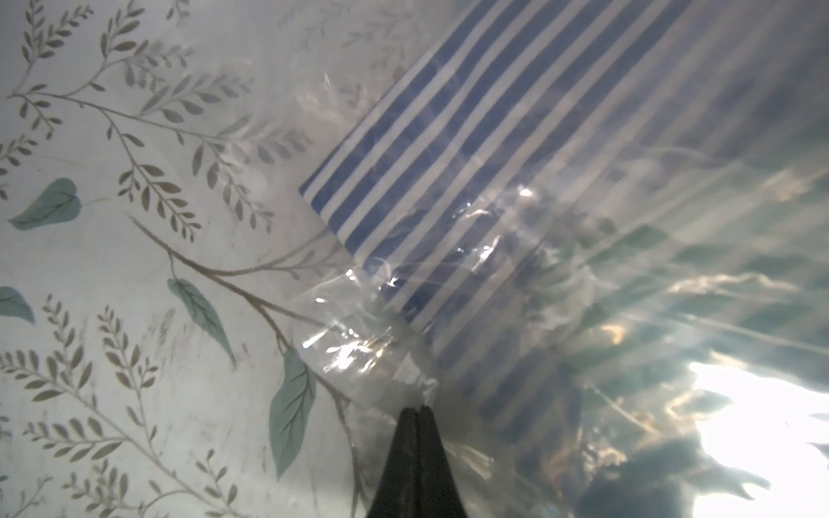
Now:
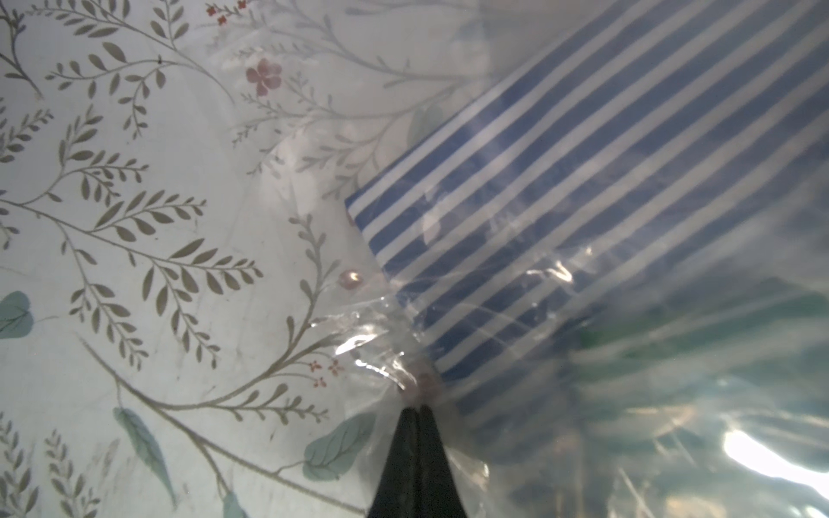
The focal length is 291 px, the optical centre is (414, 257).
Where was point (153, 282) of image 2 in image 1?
[203, 158]
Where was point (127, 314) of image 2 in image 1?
[177, 190]
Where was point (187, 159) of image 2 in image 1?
[233, 42]
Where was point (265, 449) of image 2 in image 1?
[324, 303]
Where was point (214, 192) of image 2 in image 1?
[263, 69]
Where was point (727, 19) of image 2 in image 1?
out of view
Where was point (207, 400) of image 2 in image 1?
[263, 263]
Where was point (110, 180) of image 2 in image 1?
[155, 67]
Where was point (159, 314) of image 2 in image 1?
[211, 187]
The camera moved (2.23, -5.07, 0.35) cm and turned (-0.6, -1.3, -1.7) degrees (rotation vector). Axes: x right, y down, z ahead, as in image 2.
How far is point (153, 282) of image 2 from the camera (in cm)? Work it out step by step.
Match in image 1: (203, 158)
Lens distortion: small
Corrected for the turn = (203, 158) rotated by (0.6, 1.3, 1.7) degrees = (215, 150)
Parallax in y = 150 - 282 = -132 px
Pixels from centre = 150 - 257 = -107 px
Depth = (focal length * move down - pixels from centre * move ahead) / parallax = (291 * (-5.07) - (-107) * 0.35) / (-132) = (-1475.37 - (-37.45)) / (-132) = -1437.92 / (-132) = 10.9 cm
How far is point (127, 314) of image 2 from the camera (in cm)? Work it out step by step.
Match in image 1: (177, 190)
Lens distortion: small
Corrected for the turn = (177, 190) rotated by (0.6, 1.3, 1.7) degrees = (189, 181)
Parallax in y = 181 - 314 = -133 px
Pixels from centre = 181 - 257 = -76 px
Depth = (focal length * move down - pixels from centre * move ahead) / parallax = (291 * (-5.07) - (-76) * 0.35) / (-133) = (-1475.37 - (-26.6)) / (-133) = -1448.77 / (-133) = 10.9 cm
